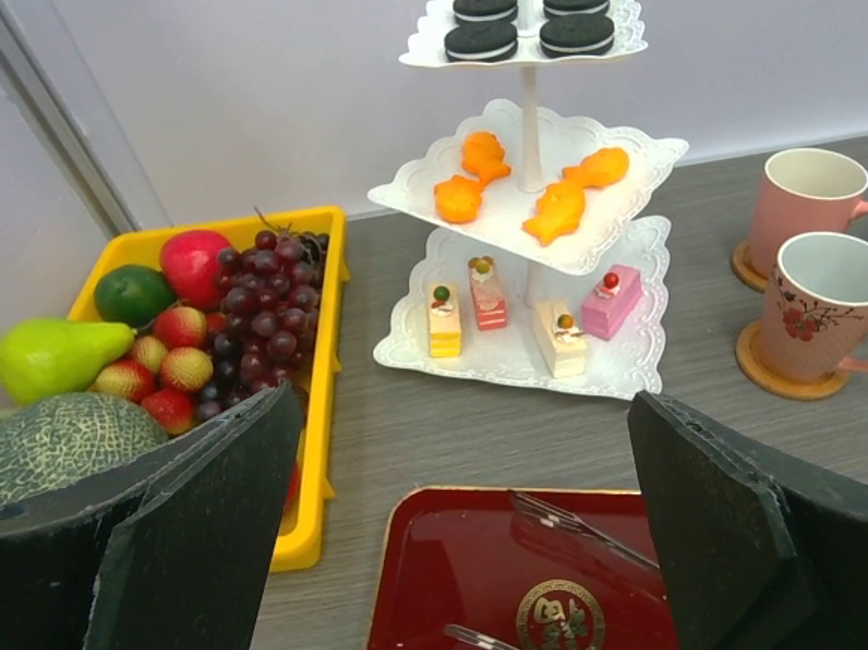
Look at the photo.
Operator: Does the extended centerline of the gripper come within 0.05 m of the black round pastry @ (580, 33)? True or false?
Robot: false
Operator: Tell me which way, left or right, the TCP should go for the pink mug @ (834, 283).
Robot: right
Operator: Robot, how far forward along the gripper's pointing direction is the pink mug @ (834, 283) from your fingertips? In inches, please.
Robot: 9.4 in
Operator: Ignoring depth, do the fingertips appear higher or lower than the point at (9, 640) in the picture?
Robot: higher
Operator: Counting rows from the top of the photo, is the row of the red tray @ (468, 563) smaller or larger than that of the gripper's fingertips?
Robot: larger
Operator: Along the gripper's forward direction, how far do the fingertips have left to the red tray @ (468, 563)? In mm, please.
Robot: 56 mm
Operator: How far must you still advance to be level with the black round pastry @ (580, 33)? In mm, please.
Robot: 283 mm
